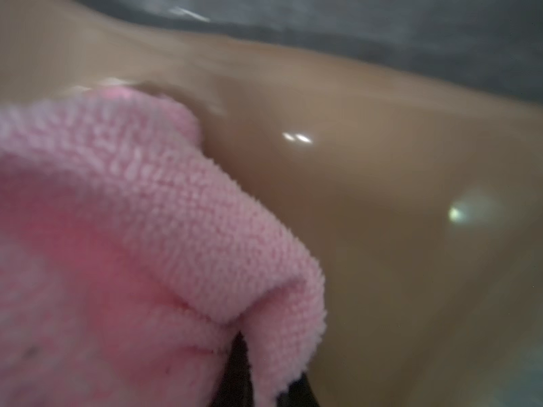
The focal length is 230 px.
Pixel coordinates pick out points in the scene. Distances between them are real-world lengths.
Determine the distance from the spot at [254, 30] to the spot at [488, 40]. A rough figure will do. -> Approx. 8 centimeters.
How far off is the spot at [174, 24] from whoever took this picture? A rough figure will do. -> Approx. 9 centimeters.
How far away from the viewer does the spot at [470, 25] sit? A rough figure will do. -> Approx. 8 centimeters.
Depth of the spot at [488, 40] from the viewer? A rough figure will do. -> Approx. 8 centimeters.
Estimate how far from the lens the spot at [505, 53] is. A rough figure will do. -> Approx. 8 centimeters.
The spot at [476, 50] — depth? A rough figure will do. -> Approx. 8 centimeters.
